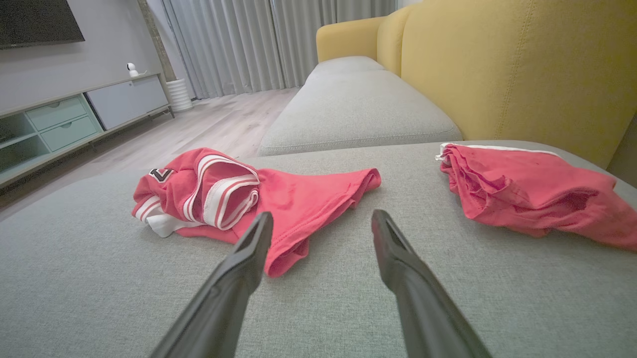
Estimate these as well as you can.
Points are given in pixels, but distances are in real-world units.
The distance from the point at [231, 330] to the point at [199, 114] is 327.3 cm.
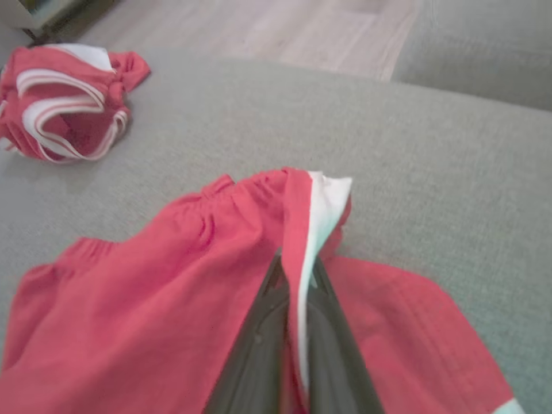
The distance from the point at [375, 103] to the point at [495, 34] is 17.9 cm.
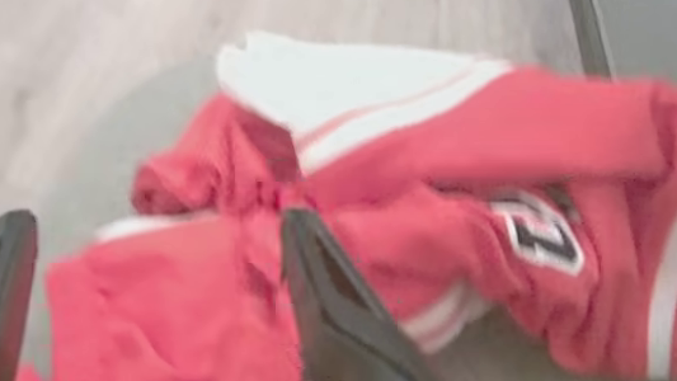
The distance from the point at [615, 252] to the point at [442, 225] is 5.5 cm.
